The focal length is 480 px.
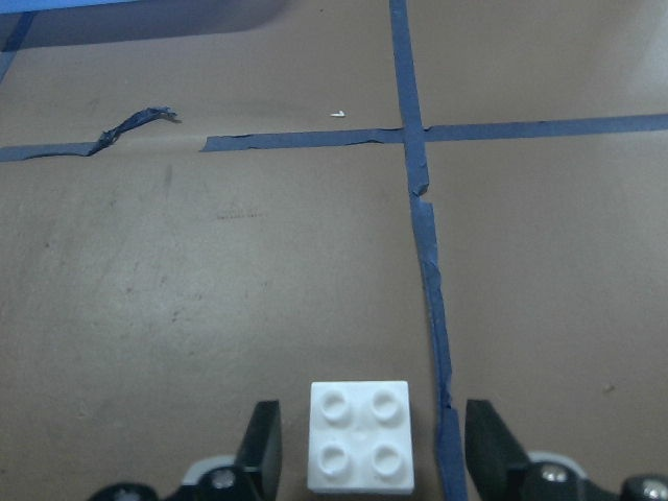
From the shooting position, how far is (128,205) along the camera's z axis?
229 millimetres

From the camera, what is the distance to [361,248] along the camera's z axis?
207 mm

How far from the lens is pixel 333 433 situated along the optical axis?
0.15m

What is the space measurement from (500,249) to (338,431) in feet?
0.34

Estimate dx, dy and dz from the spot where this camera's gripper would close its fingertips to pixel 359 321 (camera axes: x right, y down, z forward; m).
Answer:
(-0.003, -0.031, 0.030)

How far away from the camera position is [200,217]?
0.22 m

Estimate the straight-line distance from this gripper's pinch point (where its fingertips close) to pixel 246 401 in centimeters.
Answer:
4.9

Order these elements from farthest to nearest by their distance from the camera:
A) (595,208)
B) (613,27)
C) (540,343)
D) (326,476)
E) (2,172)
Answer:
1. (613,27)
2. (2,172)
3. (595,208)
4. (540,343)
5. (326,476)

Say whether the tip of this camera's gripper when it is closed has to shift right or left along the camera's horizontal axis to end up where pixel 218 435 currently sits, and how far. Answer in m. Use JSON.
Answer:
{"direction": "left", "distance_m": 0.054}

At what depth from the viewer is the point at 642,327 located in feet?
0.59

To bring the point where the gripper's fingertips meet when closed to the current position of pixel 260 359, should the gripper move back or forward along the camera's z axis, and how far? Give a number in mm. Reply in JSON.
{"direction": "forward", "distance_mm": 25}

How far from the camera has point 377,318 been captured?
190mm

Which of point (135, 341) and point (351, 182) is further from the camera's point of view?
point (351, 182)

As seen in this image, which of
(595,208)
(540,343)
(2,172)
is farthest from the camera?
(2,172)

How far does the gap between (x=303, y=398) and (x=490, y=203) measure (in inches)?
4.58

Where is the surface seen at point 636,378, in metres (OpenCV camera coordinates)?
(0.106, 0.047, 0.171)

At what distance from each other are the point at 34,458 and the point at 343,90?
214mm

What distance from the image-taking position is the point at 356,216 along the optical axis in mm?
216

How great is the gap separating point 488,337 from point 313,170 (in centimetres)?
11.0

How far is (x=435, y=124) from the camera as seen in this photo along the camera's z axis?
0.791ft

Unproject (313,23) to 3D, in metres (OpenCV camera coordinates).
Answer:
(-0.016, -0.135, 0.291)

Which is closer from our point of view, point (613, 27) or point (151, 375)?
point (151, 375)

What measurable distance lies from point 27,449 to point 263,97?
0.19m

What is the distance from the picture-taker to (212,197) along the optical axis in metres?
0.23

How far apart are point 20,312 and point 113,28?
0.19 metres

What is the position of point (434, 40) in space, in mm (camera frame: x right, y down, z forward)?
(54, -118, 274)
